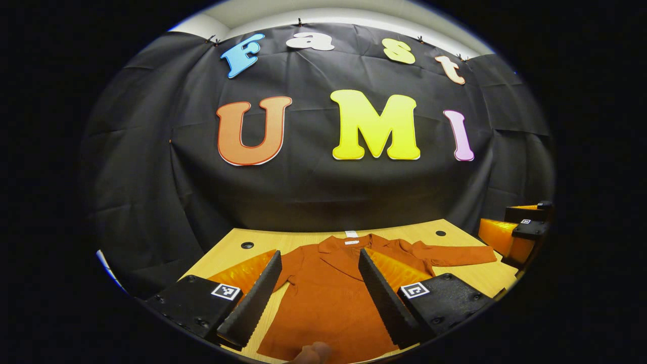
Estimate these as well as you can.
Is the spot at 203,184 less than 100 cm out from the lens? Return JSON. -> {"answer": true}
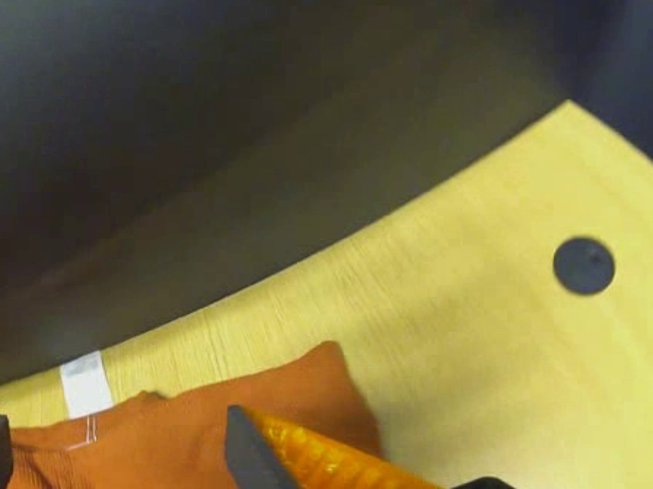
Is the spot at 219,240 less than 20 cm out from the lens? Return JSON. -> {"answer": false}
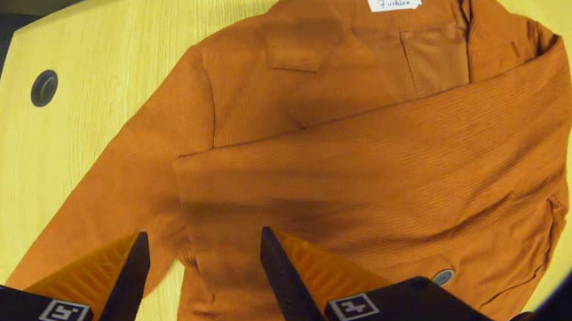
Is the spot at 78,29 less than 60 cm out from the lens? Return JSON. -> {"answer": true}
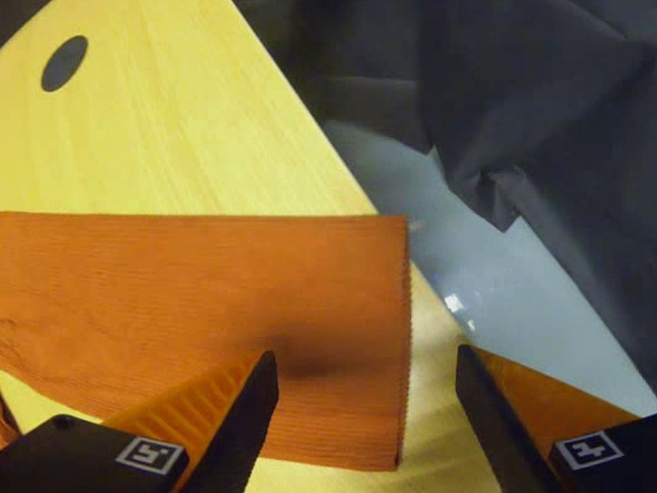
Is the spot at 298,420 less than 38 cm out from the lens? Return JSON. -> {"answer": true}
